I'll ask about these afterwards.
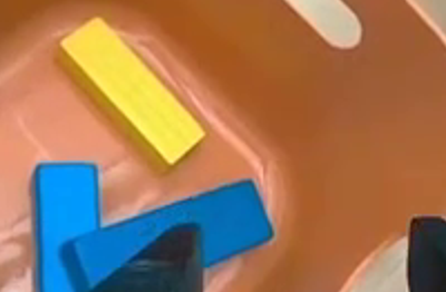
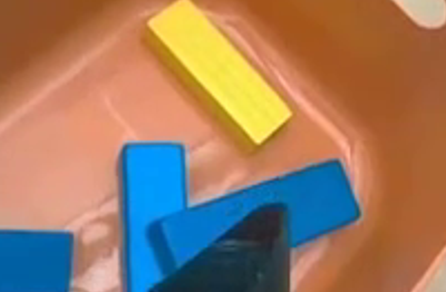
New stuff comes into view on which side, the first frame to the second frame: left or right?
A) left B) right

A) left

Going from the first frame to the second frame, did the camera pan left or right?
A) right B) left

B) left

